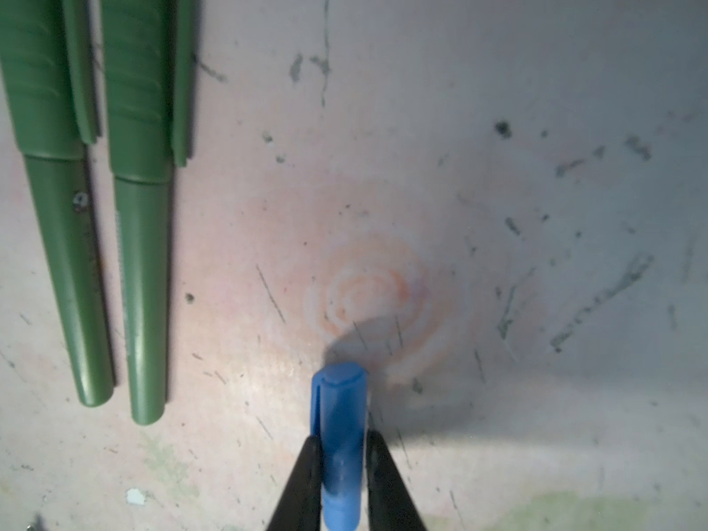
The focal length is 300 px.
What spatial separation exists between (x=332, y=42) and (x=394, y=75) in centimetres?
1.5

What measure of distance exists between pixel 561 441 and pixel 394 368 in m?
0.051

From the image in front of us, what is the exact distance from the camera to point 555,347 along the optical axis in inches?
3.12

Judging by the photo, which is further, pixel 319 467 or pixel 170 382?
pixel 170 382

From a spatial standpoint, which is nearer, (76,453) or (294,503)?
(294,503)

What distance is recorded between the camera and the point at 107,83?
67mm

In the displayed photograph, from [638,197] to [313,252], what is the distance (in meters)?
0.074

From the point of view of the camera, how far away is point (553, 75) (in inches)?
2.51

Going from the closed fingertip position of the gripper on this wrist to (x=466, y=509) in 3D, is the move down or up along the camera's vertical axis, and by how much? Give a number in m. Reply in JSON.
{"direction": "down", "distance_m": 0.023}

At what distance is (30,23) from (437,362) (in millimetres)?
125

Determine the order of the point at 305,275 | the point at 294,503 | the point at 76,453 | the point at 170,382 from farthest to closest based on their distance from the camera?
the point at 76,453 > the point at 170,382 > the point at 305,275 > the point at 294,503

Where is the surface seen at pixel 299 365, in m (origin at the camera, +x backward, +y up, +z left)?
(-0.093, -0.030, 0.017)

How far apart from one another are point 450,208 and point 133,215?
81 millimetres

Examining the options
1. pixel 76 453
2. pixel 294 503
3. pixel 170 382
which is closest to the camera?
pixel 294 503

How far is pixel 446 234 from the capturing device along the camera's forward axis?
0.247 feet

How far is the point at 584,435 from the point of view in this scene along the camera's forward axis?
85 millimetres

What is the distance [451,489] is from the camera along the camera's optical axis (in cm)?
9.8

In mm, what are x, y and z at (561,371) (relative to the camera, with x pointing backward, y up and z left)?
(-81, -27, -55)

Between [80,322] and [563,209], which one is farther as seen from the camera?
[80,322]

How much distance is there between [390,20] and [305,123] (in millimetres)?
26

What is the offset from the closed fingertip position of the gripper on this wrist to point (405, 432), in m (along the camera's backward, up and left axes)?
(-0.002, 0.004, -0.022)

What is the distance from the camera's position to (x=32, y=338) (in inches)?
4.28

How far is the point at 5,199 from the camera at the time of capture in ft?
0.303

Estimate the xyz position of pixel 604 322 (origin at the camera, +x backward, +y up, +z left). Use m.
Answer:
(-0.076, -0.013, -0.061)

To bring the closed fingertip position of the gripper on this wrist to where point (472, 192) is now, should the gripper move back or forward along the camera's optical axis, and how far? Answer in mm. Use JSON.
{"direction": "back", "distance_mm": 20}

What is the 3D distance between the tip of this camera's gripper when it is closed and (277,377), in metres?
0.028

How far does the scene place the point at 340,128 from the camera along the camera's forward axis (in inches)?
2.83
